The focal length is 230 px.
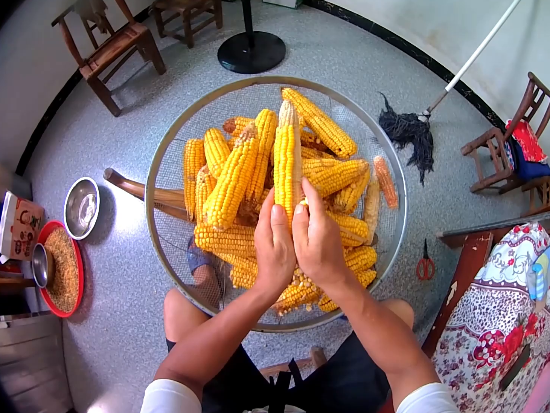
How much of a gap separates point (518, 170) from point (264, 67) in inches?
54.07

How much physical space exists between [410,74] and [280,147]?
1.314 m

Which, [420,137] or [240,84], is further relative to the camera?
[420,137]

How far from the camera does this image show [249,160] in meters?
0.356

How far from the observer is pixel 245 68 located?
3.542 ft

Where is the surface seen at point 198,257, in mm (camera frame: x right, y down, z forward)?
(-271, 177, 772)

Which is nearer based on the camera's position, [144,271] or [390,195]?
[390,195]

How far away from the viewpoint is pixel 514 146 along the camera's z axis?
59.0 cm

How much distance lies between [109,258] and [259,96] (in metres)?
1.002

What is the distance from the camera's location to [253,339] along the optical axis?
760mm

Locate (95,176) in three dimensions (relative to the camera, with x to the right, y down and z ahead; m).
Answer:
(-0.911, -0.145, 0.896)

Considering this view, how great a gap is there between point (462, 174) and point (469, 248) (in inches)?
20.03

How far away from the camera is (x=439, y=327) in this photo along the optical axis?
57.8cm

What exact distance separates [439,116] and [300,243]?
4.093 ft

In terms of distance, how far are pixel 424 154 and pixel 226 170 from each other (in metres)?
0.984

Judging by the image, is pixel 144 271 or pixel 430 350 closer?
pixel 430 350

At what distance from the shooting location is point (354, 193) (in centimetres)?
41.3

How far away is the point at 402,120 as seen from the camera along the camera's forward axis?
917 millimetres

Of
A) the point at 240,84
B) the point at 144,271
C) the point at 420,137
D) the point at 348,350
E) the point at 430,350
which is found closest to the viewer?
the point at 348,350

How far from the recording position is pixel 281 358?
74.0 cm

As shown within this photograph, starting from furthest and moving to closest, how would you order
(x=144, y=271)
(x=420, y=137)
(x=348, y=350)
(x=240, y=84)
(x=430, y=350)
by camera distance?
1. (x=420, y=137)
2. (x=144, y=271)
3. (x=430, y=350)
4. (x=240, y=84)
5. (x=348, y=350)

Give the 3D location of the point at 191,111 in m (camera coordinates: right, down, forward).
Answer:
(-0.178, -0.195, 0.431)

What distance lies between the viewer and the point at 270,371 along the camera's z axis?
2.199 ft
